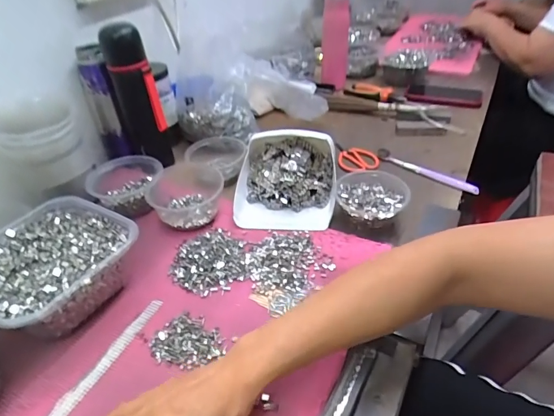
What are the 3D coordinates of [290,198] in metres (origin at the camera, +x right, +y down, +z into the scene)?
(0.021, -0.014, 0.601)

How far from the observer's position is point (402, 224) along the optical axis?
1.841ft

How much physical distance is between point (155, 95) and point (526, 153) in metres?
1.265

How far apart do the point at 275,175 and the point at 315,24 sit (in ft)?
3.108

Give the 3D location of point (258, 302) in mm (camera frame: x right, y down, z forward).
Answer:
(-23, 114, 469)

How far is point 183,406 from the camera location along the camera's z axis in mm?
312

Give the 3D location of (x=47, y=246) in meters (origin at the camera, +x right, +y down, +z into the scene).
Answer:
(-0.289, 0.049, 0.488)

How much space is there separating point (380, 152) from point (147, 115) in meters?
0.424

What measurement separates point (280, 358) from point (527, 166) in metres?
1.399

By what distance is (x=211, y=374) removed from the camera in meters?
0.329

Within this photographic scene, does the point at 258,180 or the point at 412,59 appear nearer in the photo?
the point at 258,180

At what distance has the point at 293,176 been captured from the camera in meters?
0.611

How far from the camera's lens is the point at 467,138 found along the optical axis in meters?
0.765

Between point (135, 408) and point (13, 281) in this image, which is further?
point (13, 281)

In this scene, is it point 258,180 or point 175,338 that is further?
point 258,180

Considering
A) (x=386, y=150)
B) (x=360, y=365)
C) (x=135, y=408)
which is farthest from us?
(x=386, y=150)

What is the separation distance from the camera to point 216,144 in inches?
29.51

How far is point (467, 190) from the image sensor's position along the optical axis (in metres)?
0.630

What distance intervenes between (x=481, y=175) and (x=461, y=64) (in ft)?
1.468

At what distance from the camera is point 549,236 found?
11.68 inches

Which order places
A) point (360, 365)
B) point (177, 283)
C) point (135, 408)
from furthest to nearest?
point (177, 283) → point (360, 365) → point (135, 408)

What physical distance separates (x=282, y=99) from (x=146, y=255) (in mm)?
469

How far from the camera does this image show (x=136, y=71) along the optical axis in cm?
60.9
